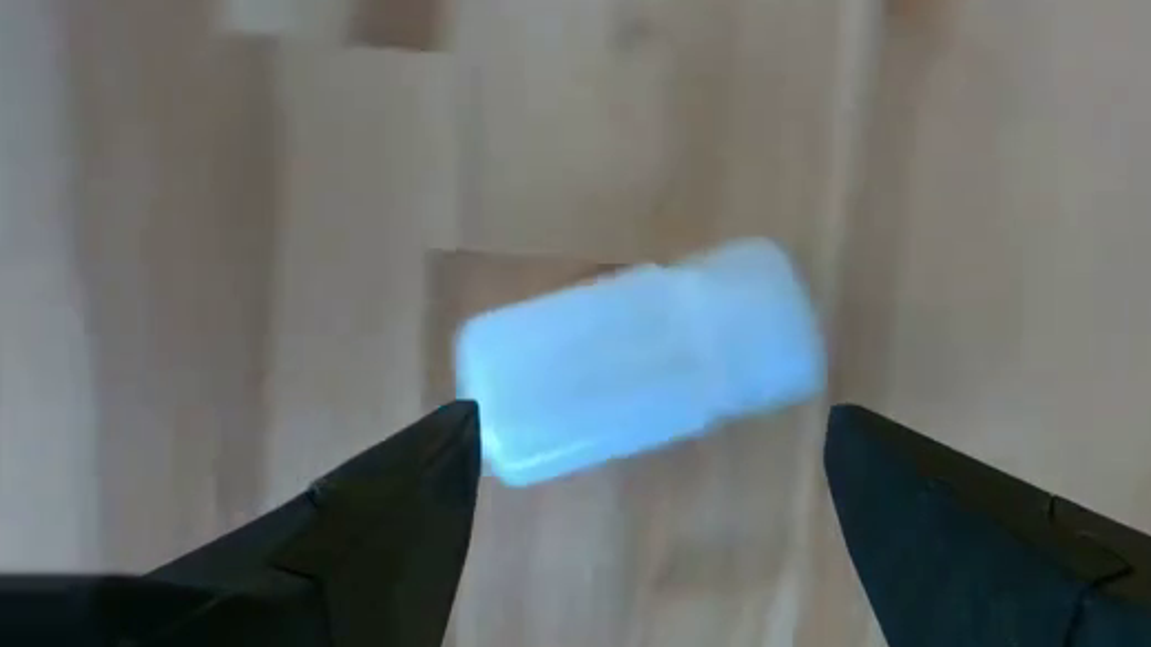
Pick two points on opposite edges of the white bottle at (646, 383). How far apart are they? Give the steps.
Real size ≈ 3.7 cm
Edge pixels: (613, 275), (665, 445)
Apparent size = sqrt((665 - 613)^2 + (445 - 275)^2) = 178 px
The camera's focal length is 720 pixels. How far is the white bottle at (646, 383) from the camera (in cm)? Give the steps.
Distance from the camera = focal length * real size / apparent size = 720 * 3.7 / 178 = 15.0 cm
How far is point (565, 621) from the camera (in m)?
0.170
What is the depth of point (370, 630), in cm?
6.6
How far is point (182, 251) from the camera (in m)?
0.153
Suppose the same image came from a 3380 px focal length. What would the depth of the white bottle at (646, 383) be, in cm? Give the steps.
Distance from the camera = focal length * real size / apparent size = 3380 * 3.7 / 178 = 70.3 cm
